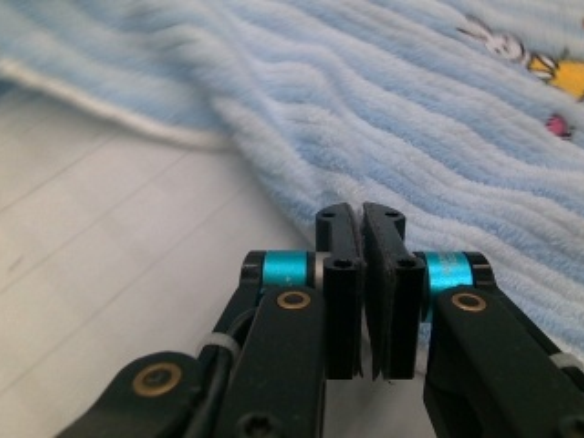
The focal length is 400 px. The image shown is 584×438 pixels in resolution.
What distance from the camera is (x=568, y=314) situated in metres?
0.104

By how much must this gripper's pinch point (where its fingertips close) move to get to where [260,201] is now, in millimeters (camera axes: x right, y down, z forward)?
(-27, -13, 13)

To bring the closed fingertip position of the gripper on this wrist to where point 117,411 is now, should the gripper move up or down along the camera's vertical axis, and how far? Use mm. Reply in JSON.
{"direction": "down", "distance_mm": 17}

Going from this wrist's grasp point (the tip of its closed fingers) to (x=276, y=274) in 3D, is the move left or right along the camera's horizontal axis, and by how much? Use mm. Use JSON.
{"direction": "left", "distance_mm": 20}

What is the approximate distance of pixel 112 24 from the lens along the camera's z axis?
0.169 m

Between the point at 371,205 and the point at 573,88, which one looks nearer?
the point at 371,205

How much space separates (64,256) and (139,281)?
24 mm

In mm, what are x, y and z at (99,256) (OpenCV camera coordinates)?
(-55, 11, 117)

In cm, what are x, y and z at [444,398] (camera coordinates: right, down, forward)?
(2.7, 3.2, 6.9)

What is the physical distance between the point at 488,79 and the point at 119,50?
14.8 cm

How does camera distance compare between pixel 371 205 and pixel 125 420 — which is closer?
pixel 125 420

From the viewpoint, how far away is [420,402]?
0.090 m

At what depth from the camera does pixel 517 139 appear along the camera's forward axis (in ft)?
0.455

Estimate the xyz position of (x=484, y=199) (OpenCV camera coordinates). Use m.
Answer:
(0.063, -0.006, 0.126)

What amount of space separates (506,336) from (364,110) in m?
0.105

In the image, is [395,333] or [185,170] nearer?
[395,333]

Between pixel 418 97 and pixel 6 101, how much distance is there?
150 millimetres

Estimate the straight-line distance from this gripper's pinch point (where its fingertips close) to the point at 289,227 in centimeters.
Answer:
1.9

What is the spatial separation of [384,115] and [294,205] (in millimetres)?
54

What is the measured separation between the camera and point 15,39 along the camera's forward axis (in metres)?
0.163

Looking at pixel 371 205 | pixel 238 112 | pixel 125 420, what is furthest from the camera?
pixel 238 112

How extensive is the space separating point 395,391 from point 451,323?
3.7 cm

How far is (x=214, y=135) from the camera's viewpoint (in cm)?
13.9

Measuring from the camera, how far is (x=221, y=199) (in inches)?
4.97

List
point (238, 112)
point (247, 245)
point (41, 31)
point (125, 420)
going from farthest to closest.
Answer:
1. point (41, 31)
2. point (238, 112)
3. point (247, 245)
4. point (125, 420)

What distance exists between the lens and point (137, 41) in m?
0.163

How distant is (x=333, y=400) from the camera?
0.308 ft
